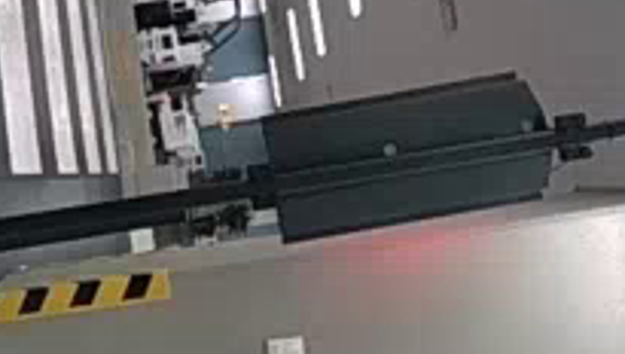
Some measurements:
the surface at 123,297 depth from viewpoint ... 2.352 metres.
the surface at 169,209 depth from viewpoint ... 1.635 metres.
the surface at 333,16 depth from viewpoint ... 7.101 metres.
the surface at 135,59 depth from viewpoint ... 7.083 metres.
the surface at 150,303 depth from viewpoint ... 2.364 metres.
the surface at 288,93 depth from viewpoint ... 7.473 metres.
